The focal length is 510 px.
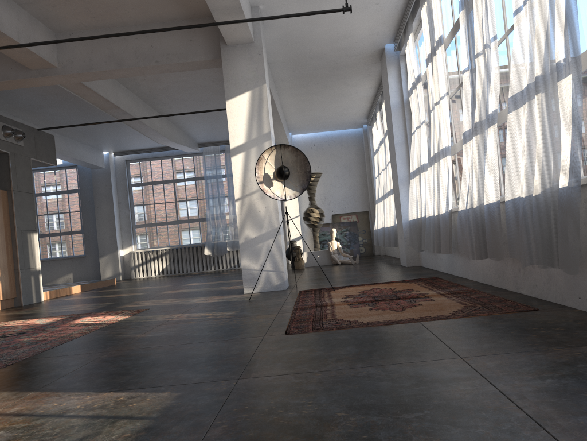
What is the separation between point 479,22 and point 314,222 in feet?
27.2

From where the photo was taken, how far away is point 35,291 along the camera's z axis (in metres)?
9.35

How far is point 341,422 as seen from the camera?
70.3 inches

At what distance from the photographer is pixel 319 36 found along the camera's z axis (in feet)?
27.4

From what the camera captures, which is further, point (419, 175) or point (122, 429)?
point (419, 175)

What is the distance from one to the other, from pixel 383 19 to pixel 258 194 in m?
3.47

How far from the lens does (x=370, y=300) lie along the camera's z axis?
4.98m

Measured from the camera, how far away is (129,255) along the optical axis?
15.7 m

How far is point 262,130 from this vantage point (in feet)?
23.2

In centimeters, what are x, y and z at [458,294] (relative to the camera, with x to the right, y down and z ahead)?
(134, 59, 472)

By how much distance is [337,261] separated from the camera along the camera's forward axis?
1208 cm

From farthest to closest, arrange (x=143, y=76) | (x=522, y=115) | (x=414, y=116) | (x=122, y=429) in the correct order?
(x=143, y=76) > (x=414, y=116) > (x=522, y=115) > (x=122, y=429)

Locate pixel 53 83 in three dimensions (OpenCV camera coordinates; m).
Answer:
(-3.92, -2.21, 7.59)

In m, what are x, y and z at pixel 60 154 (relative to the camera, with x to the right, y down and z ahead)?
(-6.52, -1.98, 12.99)

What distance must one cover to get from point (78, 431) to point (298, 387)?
89 centimetres

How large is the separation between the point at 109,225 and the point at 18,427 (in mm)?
14583

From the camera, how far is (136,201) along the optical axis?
16029mm

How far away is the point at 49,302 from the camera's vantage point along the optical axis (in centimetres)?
902

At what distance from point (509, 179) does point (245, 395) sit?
274cm

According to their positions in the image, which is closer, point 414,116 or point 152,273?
point 414,116

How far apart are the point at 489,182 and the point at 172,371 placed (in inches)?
123

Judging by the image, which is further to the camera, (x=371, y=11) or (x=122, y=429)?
(x=371, y=11)

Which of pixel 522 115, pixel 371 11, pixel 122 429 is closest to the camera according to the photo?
pixel 122 429
